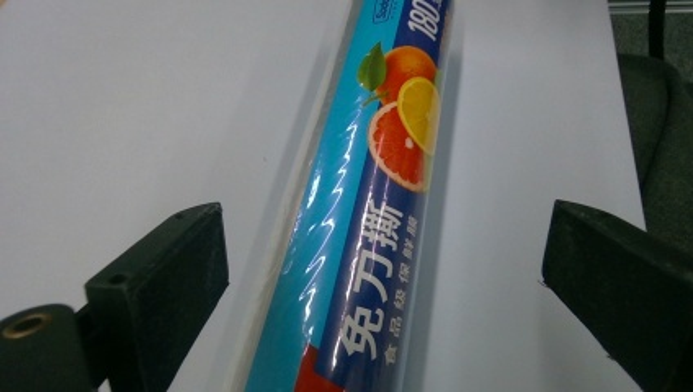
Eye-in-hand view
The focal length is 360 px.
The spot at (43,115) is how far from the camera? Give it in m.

~0.251m

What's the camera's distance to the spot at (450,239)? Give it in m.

~0.163m

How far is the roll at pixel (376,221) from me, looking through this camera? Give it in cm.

~11.4cm

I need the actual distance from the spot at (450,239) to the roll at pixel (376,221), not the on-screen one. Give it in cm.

~6.4cm

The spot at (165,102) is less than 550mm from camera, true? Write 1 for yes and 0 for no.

1

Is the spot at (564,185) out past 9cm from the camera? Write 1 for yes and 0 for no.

1

